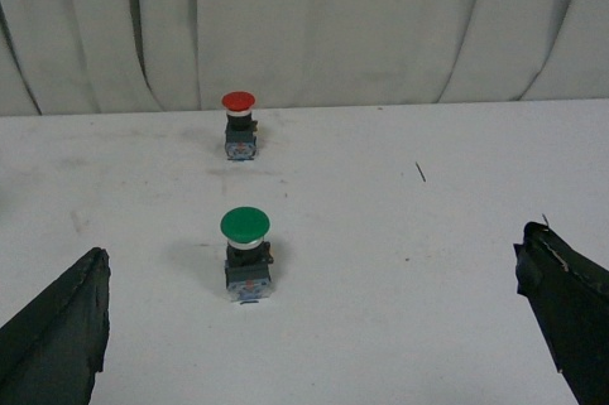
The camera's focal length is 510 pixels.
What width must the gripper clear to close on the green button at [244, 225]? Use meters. 0.038 m
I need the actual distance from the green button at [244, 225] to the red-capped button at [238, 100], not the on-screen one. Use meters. 0.221 m
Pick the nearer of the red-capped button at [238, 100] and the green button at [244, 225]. the green button
